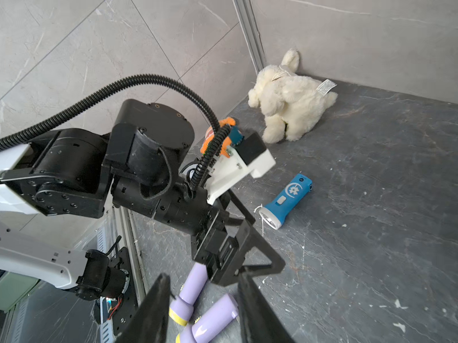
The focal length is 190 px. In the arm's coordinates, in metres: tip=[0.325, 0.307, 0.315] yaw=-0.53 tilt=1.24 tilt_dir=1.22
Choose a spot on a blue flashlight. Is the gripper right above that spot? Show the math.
Blue flashlight: at (286, 202)
Where the gripper would land: (297, 332)
Error right in the image: about 0.038 m, after correcting for the viewing angle (in raw pixels, the point is left of the landing spot)
Error up in the image: about 0.184 m
Image right, in the arm's axes = (cos(yaw), sin(yaw)) = (cos(-0.53), sin(-0.53)) = (0.863, -0.506)
Image up, in the arm's axes = (-sin(yaw), cos(yaw)) = (0.506, 0.863)
Move = error right * image right + error up * image up = 0.038 * (0.863, -0.506) + 0.184 * (0.506, 0.863) = (0.126, 0.140) m
Goal = tip + move = (0.325, 0.307) + (0.126, 0.140) = (0.451, 0.447) m
Distance to move = sqrt(0.126^2 + 0.140^2) = 0.188 m
Lined up (within 0.02 m)? 0.188 >= 0.02, so no
